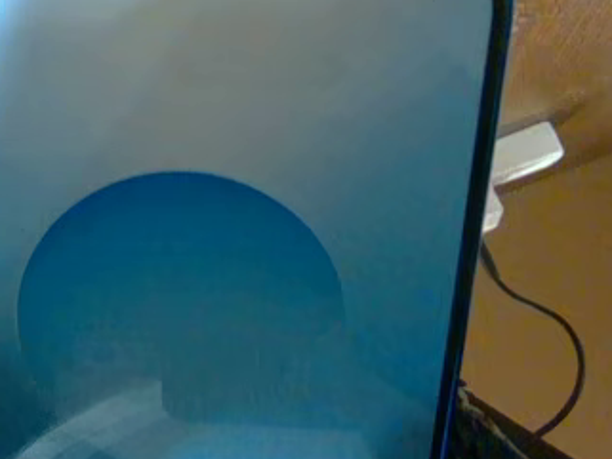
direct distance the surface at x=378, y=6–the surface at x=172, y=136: 26mm
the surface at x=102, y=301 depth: 77mm
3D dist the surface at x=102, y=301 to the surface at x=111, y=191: 15mm
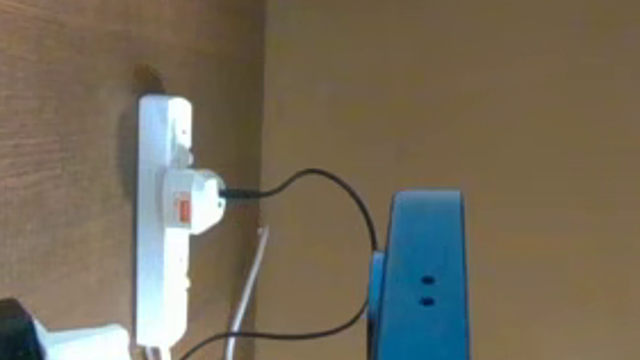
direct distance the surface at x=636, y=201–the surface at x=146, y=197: 617mm
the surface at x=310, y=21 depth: 992mm
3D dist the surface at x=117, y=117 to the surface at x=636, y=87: 641mm
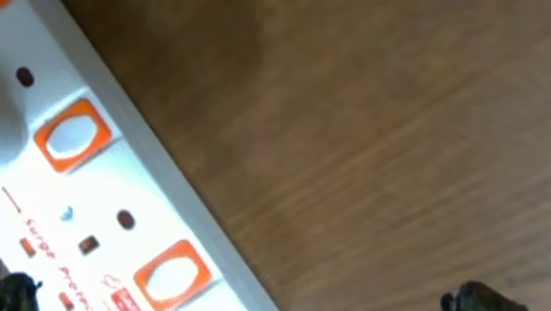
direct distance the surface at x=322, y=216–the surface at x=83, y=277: 81mm
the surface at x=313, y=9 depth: 169mm
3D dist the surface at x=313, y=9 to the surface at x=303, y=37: 9mm
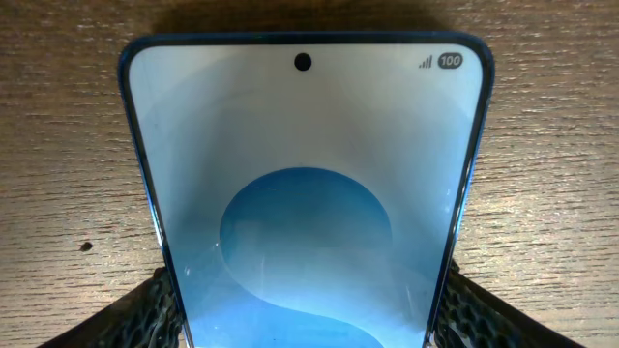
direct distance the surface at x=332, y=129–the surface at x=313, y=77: 11mm
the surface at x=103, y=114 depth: 75mm
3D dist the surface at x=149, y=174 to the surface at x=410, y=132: 58mm
